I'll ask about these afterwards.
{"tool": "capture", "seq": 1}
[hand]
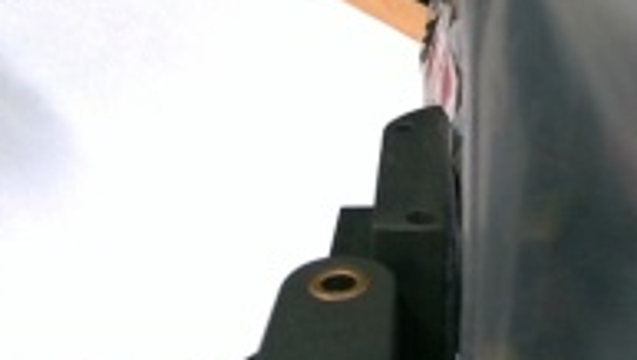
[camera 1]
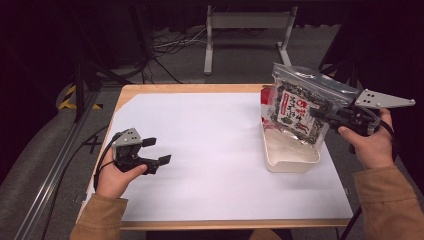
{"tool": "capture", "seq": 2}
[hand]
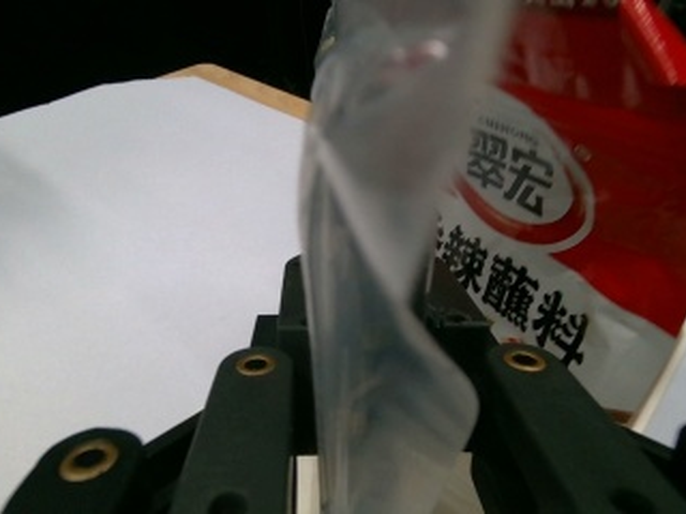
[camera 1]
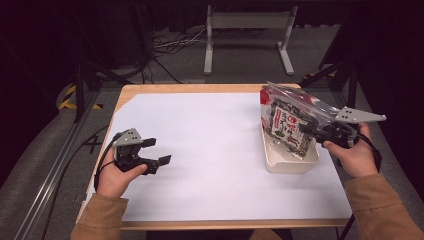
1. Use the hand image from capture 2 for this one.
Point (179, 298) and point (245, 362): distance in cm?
28.4 cm
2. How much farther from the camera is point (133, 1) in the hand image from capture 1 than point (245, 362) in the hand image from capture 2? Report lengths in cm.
59.0 cm
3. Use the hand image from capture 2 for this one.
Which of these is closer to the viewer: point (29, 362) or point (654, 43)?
Point (654, 43)
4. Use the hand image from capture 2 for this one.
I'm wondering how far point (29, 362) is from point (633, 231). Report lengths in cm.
33.5 cm
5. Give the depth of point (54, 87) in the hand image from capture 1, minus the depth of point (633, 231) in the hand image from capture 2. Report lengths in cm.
42.0 cm
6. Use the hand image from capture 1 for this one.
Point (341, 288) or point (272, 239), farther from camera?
Point (272, 239)
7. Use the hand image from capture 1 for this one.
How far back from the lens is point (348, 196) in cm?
45.6 cm
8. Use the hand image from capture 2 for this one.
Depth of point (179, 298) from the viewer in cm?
33.7 cm
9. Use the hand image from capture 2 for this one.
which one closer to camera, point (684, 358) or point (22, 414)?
Point (22, 414)
